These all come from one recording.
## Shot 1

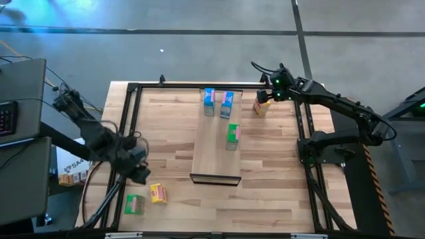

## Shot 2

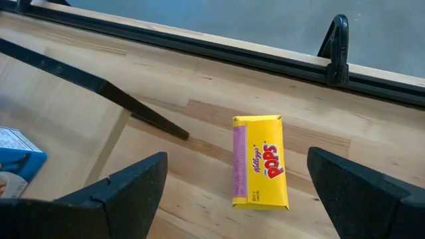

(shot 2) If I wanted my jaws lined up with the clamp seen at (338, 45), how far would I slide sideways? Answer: Roughly 14.2 centimetres to the right.
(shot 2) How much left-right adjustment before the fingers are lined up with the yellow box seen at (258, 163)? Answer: Looks like 2.2 centimetres to the right.
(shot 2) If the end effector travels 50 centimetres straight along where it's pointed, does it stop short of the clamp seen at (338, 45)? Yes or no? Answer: no
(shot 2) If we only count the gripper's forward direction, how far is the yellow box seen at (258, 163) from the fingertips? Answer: 4.6 centimetres or so.
